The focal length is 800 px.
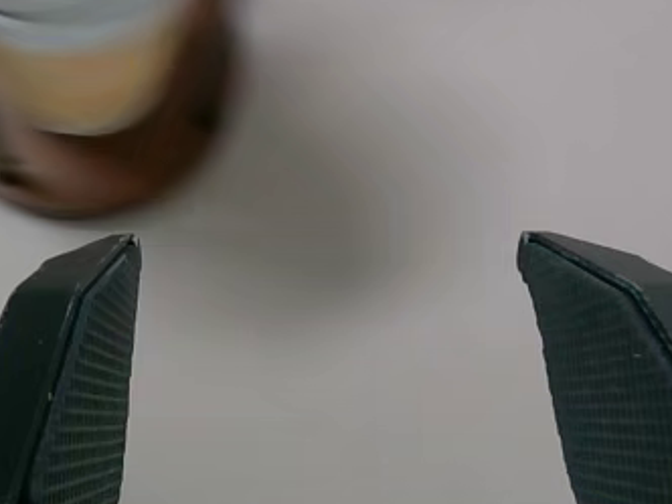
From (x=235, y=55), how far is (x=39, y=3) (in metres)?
0.12

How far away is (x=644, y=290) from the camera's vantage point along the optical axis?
0.08 metres

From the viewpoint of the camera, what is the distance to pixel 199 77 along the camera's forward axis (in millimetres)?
255

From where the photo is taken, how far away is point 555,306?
9.7 cm

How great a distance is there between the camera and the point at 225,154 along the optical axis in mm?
254

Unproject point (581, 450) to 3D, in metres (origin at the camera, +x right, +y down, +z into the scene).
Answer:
(0.026, 0.021, 0.091)

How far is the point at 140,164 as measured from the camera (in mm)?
244

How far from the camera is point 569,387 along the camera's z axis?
0.10 m

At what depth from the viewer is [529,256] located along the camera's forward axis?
0.10 m

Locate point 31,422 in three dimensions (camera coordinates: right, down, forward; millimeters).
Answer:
(-24, 14, 63)

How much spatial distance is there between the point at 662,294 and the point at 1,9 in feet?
0.40

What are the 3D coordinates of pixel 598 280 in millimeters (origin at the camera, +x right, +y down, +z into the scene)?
(27, 3, 86)

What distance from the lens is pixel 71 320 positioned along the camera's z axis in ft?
0.24

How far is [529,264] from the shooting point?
4.12 inches
